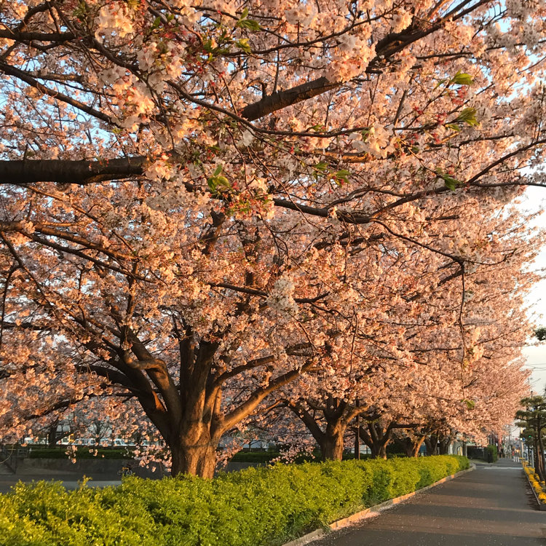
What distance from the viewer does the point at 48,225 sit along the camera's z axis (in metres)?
6.20

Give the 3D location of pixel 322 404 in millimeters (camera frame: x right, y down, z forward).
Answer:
(1798, 4807, 19219)

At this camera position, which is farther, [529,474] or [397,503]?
[529,474]

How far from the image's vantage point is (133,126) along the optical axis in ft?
11.9

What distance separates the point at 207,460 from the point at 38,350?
4.52 m

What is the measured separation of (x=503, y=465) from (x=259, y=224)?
6223 centimetres

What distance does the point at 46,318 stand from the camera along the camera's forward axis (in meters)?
9.51

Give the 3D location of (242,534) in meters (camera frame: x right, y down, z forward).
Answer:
(-0.48, 4.10, 8.23)

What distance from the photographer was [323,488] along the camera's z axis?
40.3ft

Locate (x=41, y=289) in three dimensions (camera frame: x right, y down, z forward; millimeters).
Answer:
(-2936, 207, 6652)

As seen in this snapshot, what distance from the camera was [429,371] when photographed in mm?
14930

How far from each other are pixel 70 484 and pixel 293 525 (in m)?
16.8

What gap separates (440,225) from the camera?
10.2m

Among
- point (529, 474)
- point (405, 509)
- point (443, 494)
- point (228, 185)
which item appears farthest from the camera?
point (529, 474)

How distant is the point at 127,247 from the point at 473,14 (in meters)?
4.77

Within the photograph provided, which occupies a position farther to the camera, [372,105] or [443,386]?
[443,386]

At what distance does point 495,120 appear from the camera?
20.9ft

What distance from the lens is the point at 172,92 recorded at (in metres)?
5.90

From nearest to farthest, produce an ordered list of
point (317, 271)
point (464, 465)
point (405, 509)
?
point (317, 271) < point (405, 509) < point (464, 465)

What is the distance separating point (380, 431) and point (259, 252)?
21.6 m

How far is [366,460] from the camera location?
18266 millimetres

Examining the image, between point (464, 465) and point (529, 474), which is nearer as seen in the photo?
point (529, 474)

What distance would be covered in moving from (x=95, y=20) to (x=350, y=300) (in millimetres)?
4451
